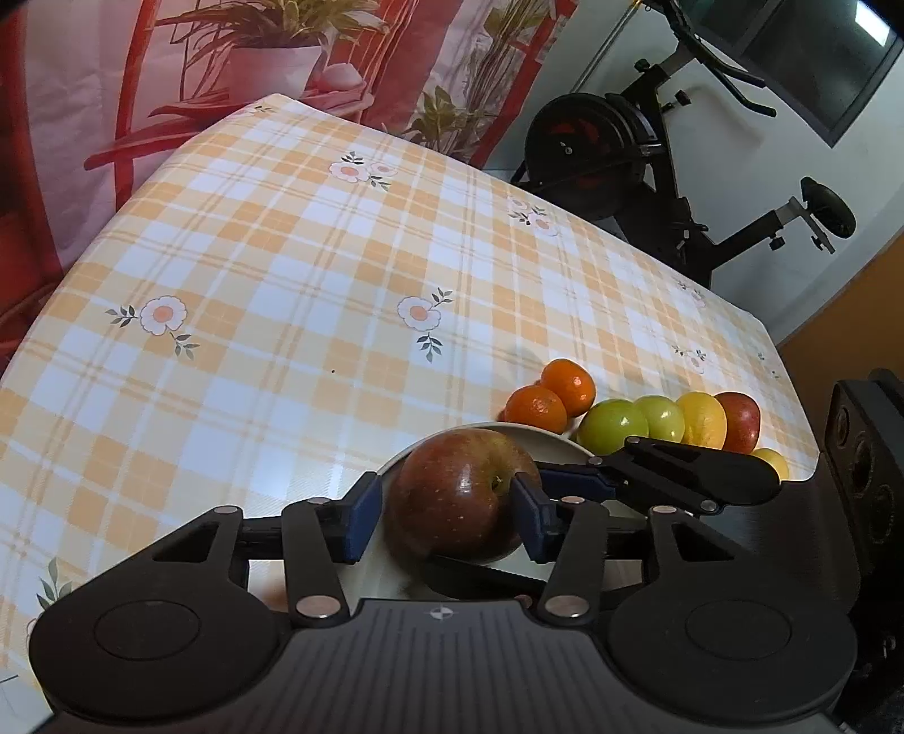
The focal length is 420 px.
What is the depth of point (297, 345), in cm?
23.5
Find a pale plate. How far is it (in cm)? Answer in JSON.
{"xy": [378, 577], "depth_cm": 16.1}
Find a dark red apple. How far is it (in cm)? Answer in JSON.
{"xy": [447, 506], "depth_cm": 14.9}
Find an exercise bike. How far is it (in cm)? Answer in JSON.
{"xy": [591, 149], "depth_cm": 119.7}
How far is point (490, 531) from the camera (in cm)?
14.9
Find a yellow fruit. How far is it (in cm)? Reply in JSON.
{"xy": [704, 414], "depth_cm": 27.7}
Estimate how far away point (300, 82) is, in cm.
44.4
